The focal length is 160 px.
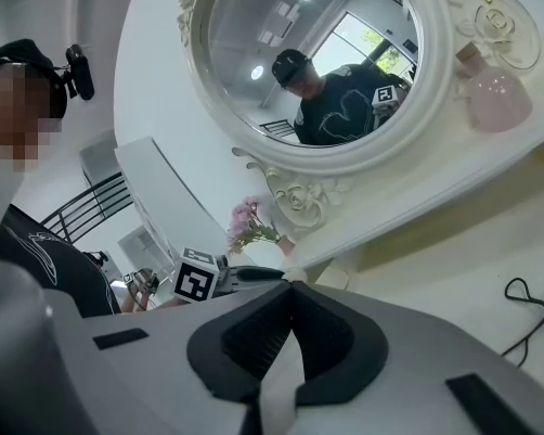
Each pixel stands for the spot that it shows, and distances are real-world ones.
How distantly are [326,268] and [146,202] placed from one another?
911 millimetres

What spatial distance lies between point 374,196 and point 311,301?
0.28 meters

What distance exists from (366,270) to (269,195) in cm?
31.5

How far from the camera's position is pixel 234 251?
0.49m

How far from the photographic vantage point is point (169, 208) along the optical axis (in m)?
0.81

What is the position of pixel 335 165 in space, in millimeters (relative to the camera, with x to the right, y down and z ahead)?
(120, -98, 287)

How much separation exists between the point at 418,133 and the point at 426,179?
0.07m

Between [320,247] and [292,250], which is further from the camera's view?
[292,250]

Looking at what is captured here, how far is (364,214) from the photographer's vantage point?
0.27 m

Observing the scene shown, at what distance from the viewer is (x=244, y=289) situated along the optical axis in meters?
0.26

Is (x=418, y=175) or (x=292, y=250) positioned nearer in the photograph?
(x=418, y=175)

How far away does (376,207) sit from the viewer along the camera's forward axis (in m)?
0.25

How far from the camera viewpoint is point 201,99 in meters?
0.39

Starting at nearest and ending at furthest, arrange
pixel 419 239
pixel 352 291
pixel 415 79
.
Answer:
pixel 415 79, pixel 419 239, pixel 352 291

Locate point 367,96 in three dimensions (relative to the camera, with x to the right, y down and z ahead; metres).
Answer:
(0.164, -0.212, 0.213)

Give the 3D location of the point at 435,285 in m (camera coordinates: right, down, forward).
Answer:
(0.198, 0.091, 0.141)

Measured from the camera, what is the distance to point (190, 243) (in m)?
0.80

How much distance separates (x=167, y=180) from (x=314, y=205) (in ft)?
2.86

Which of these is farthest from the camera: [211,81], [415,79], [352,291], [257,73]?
[211,81]

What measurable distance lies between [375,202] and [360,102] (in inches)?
7.41

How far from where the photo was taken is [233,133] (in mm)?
400

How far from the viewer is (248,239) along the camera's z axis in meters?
0.48

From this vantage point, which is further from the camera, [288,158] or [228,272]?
[288,158]
